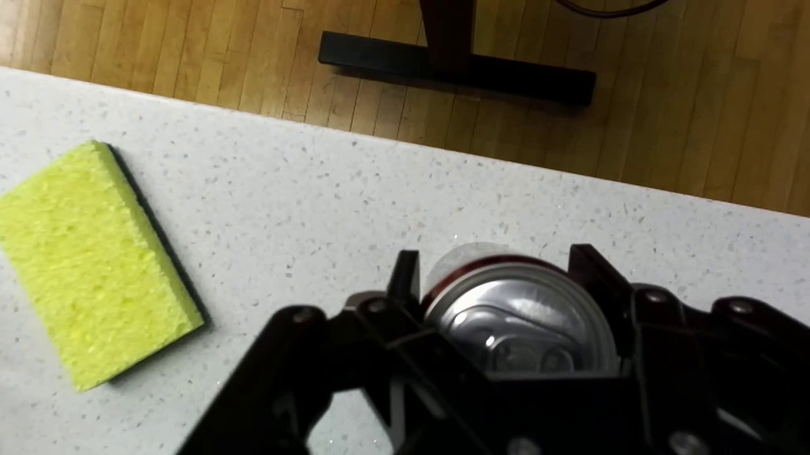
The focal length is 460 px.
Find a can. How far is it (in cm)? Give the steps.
Location: (513, 311)
Endpoints: (421, 304), (601, 313)
Span in the image = √((601 − 421)² + (313 − 304)²) = 180 px
Physical span ≈ 5.1 cm
Distance from the camera = focal length × physical span / span in the image = 460 × 5.1 / 180 = 13.0 cm
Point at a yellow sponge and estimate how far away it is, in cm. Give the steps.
Location: (108, 294)
Endpoints: (40, 171), (142, 358)
Span in the image = √((142 − 40)² + (358 − 171)²) = 213 px
Physical span ≈ 10.9 cm
Distance from the camera = focal length × physical span / span in the image = 460 × 10.9 / 213 = 23.5 cm
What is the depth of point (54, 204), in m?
0.236
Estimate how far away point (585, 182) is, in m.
0.233
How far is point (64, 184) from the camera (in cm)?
23.6
